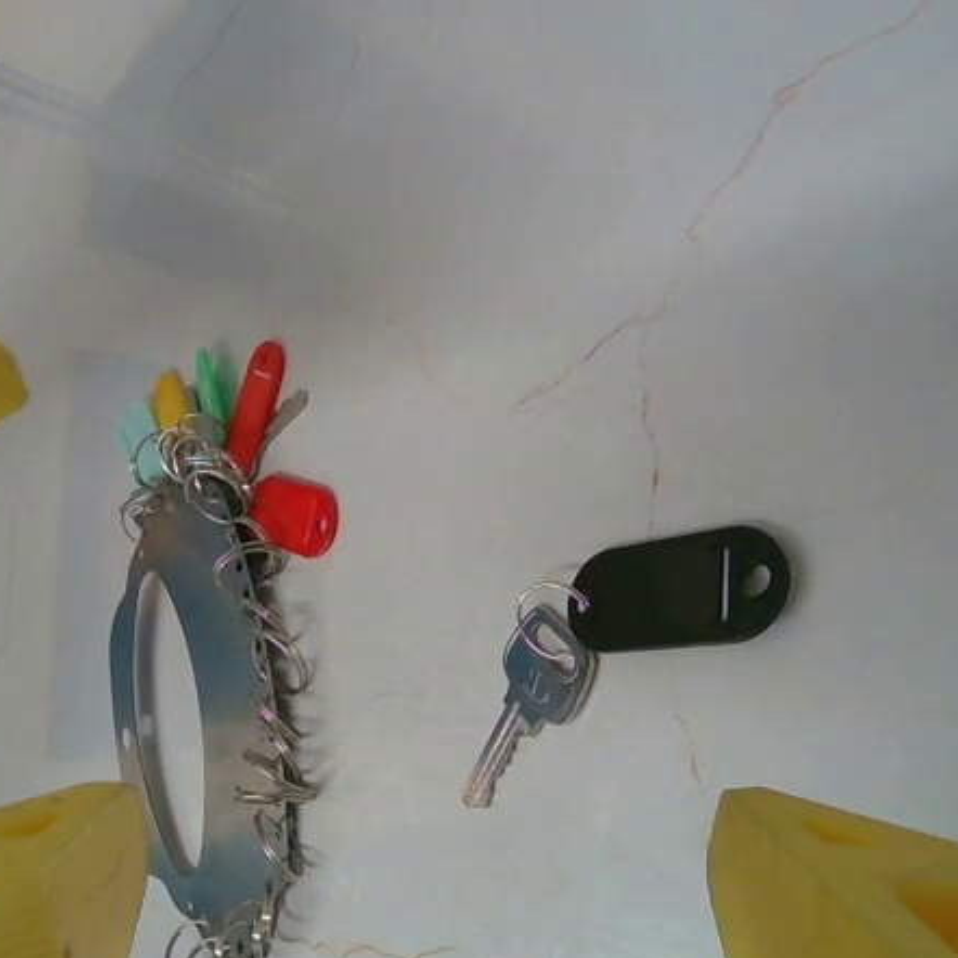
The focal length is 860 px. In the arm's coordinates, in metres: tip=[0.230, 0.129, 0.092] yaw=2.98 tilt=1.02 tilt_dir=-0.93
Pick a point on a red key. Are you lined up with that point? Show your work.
Red key: pixel (293, 508)
Where the gripper would land if lowered vertically: (787, 768)
Gap right in the picture ~ -0.154 m
Gap up in the picture ~ 0.066 m
Picture right, in the arm's axes = (cos(yaw), sin(yaw)) = (cos(2.98), sin(2.98)) = (-0.987, 0.161)
Picture up, in the arm's axes = (-sin(yaw), cos(yaw)) = (-0.161, -0.987)
Move = gap right * picture right + gap up * picture up = -0.154 * (-0.987, 0.161) + 0.066 * (-0.161, -0.987) = (0.141, -0.090) m
Goal = tip + move = (0.230, 0.129) + (0.141, -0.090) = (0.371, 0.039) m
Length of the move = sqrt(0.141**2 + (-0.090)**2) = 0.167 m
Lined up (within 0.02 m)? 0.167 >= 0.02, so no
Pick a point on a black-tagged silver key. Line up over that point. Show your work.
Black-tagged silver key: pixel (547, 666)
Where the gripper would land if lowered vertically: (787, 768)
Gap right in the picture ~ -0.054 m
Gap up in the picture ~ 0.018 m
Picture right, in the arm's axes = (cos(yaw), sin(yaw)) = (cos(2.98), sin(2.98)) = (-0.987, 0.161)
Picture up, in the arm's axes = (-sin(yaw), cos(yaw)) = (-0.161, -0.987)
Move = gap right * picture right + gap up * picture up = -0.054 * (-0.987, 0.161) + 0.018 * (-0.161, -0.987) = (0.050, -0.026) m
Goal = tip + move = (0.230, 0.129) + (0.050, -0.026) = (0.280, 0.103) m
Length of the move = sqrt(0.050**2 + (-0.026)**2) = 0.056 m
Lined up to begin with (within 0.02 m)? 0.056 >= 0.02, so no
